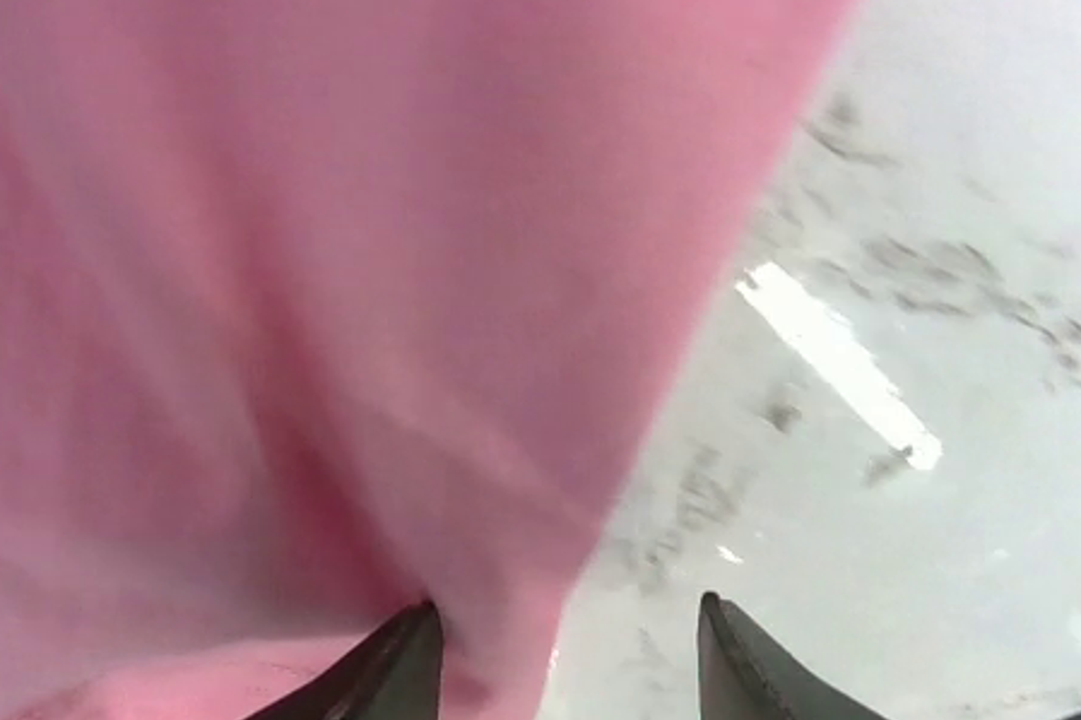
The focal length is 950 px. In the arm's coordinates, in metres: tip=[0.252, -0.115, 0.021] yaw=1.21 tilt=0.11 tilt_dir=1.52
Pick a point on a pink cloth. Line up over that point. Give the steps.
Pink cloth: pixel (253, 268)
Going straight down, the gripper lands at: (557, 567)
Gap right in the picture ~ -0.034 m
Gap up in the picture ~ 0.062 m
Picture right, in the arm's axes = (cos(yaw), sin(yaw)) = (cos(1.21), sin(1.21)) = (0.353, 0.936)
Picture up, in the arm's axes = (-sin(yaw), cos(yaw)) = (-0.936, 0.353)
Move = gap right * picture right + gap up * picture up = -0.034 * (0.353, 0.936) + 0.062 * (-0.936, 0.353) = (-0.070, -0.010) m
Goal = tip + move = (0.252, -0.115) + (-0.070, -0.010) = (0.182, -0.125) m
Length of the move = sqrt((-0.070)**2 + (-0.010)**2) = 0.071 m
Lined up before moving (within 0.02 m)? 0.071 >= 0.02, so no
